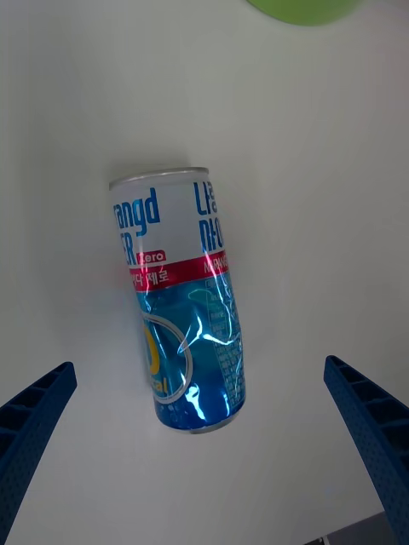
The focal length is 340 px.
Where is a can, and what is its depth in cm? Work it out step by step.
Location: (178, 306)
Edge pixels: (157, 170), (211, 429)
Span in pixels = √((211 − 157)² + (429 − 170)²) = 265 px
Physical span ≈ 12.9 cm
Distance = focal length × physical span ÷ span in pixels = 340 × 12.9 ÷ 265 = 16.6 cm
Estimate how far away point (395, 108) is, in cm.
25.0
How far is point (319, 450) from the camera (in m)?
0.26
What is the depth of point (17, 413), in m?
0.11
